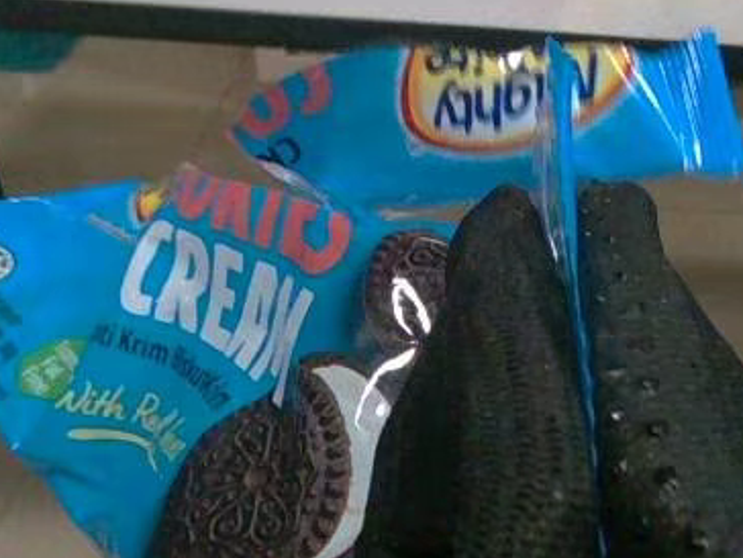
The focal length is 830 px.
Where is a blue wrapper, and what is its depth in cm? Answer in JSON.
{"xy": [109, 319], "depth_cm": 13.9}
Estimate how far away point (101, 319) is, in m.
0.139
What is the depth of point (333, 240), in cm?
13.5
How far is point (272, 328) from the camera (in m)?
0.134
